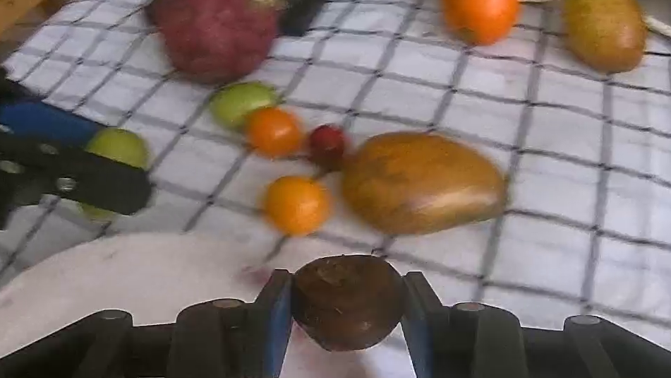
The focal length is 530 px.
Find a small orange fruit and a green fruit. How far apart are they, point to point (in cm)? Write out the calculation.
Small orange fruit: at (297, 205), depth: about 23.7 cm
Green fruit: at (238, 99), depth: about 28.9 cm
Offset in the image plane: about 6.5 cm
Depth offset = 28.9 - 23.7 = 5.2 cm
Straight-line distance = sqrt(offset in the image plane^2 + depth offset^2) = sqrt(6.5^2 + 5.2^2) = 8.3 cm
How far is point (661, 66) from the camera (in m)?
0.303
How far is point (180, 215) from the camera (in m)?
0.264
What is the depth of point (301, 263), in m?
0.238
